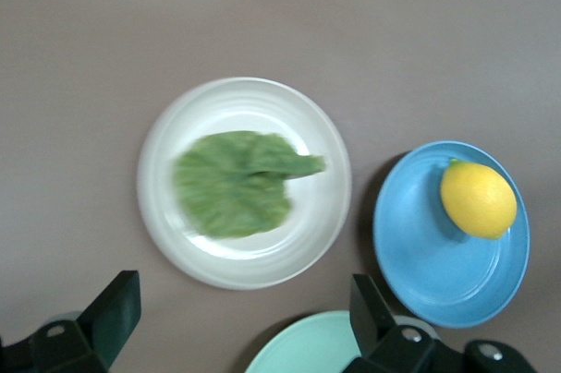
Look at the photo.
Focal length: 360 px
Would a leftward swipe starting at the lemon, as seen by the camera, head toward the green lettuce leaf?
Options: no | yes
yes
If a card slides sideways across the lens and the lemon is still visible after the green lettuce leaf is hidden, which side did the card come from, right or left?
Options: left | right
left
